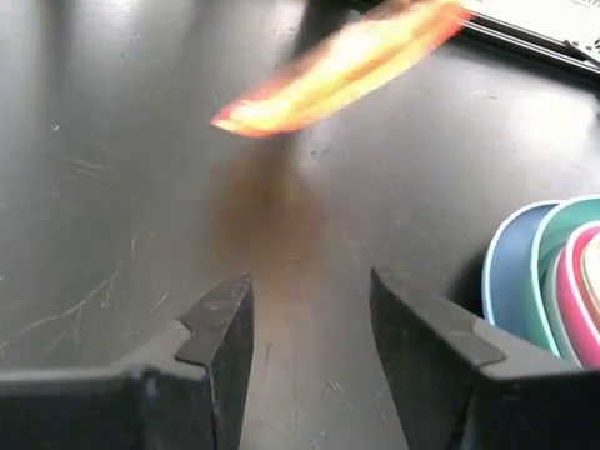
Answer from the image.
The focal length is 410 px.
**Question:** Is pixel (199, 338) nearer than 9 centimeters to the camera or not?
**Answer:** Yep

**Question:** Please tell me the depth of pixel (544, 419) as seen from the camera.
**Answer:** 4.8 centimeters

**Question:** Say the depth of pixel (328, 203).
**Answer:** 26.5 centimeters

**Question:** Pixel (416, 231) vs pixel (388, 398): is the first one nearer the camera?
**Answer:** Nope

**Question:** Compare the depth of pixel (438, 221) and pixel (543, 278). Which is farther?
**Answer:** Pixel (438, 221)

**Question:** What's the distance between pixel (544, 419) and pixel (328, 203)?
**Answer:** 22.0 centimeters

